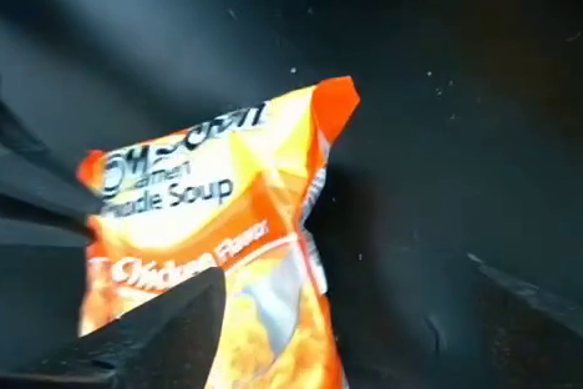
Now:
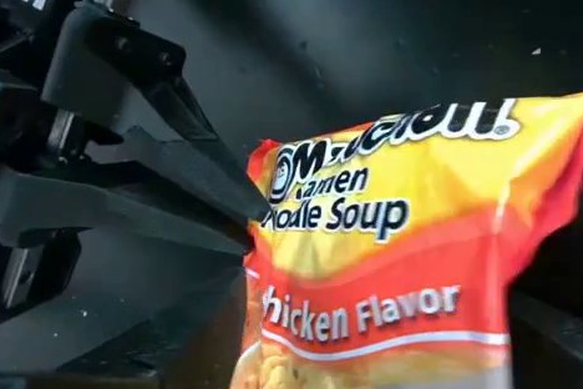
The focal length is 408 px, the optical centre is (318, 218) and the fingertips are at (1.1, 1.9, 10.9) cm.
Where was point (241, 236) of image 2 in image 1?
[82, 230]
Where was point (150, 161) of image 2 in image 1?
out of view
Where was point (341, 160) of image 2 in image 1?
[168, 157]
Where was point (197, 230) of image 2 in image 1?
[38, 230]
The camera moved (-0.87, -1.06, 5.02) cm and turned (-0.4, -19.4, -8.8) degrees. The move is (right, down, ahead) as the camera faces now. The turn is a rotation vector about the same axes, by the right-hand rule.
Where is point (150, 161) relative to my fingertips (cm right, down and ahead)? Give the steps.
Same point in image 1: out of view, so can't triangulate
Depth by eye ~ 13.8 cm
Right of the camera = (x - centre x) * depth / focal length = (150 - 318) * 13.8 / 408 = -5.7 cm
Down from the camera = (y - centre y) * depth / focal length = (161 - 218) * 13.8 / 408 = -1.9 cm
From the fingertips = (right, down, depth) - fingertips = (-5.7, -1.9, 13.8) - (1.1, 1.9, 10.9) = (-6.8, -3.8, 2.9) cm
Between the fingers? no
